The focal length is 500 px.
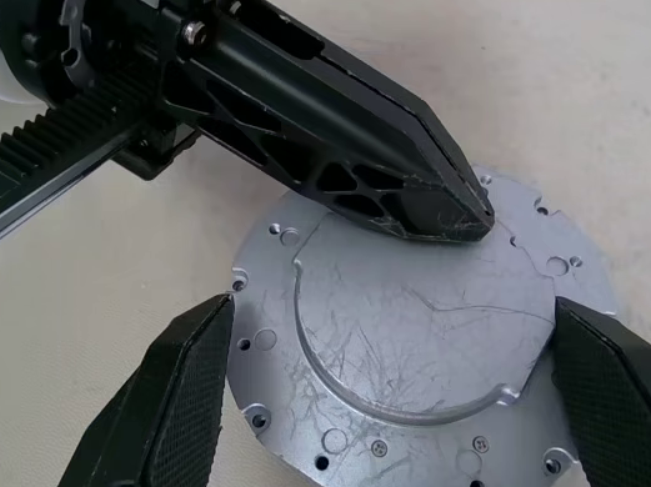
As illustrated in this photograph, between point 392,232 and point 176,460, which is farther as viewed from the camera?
point 392,232

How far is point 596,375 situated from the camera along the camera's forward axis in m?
0.081

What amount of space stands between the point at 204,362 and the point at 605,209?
0.140 meters

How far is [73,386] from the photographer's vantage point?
0.473 feet

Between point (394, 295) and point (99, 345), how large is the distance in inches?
3.80

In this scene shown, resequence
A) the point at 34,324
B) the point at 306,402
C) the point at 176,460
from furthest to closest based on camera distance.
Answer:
the point at 34,324, the point at 306,402, the point at 176,460

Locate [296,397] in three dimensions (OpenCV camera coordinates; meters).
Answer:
(-0.005, 0.030, 0.095)

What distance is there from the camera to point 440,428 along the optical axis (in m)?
0.090

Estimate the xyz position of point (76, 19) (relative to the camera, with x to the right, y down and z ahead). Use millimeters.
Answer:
(-47, -42, 92)

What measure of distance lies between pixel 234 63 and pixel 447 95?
0.115 metres

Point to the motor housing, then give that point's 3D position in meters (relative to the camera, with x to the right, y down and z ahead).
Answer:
[402, 351], at (0.015, 0.021, 0.096)

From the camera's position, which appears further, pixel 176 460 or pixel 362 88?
pixel 362 88

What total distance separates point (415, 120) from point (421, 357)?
48 millimetres

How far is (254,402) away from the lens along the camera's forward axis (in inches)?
3.77

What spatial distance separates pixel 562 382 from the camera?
92 millimetres

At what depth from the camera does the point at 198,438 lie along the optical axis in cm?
7.7

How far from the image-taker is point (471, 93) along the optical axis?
184 millimetres

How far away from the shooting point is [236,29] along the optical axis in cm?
9.1
